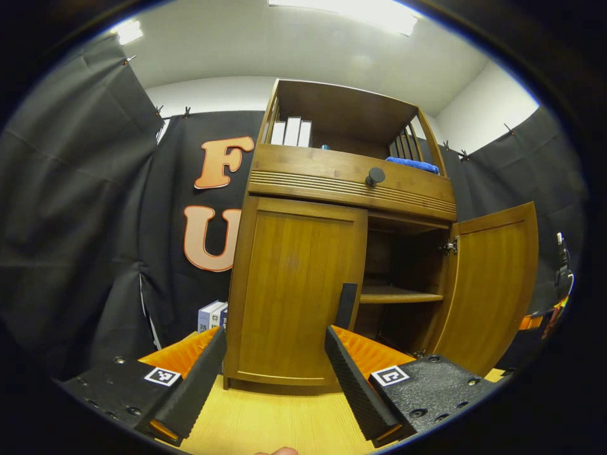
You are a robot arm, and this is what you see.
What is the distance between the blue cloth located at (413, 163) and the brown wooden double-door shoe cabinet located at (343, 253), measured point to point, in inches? Approx. 14.4 in
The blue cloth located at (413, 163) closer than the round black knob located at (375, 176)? No
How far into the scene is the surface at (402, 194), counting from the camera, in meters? Approx. 0.447 m
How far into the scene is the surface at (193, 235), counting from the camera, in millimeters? Approx. 777 mm
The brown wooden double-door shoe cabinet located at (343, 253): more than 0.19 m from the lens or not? Yes
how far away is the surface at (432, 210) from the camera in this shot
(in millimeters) Approx. 444 mm
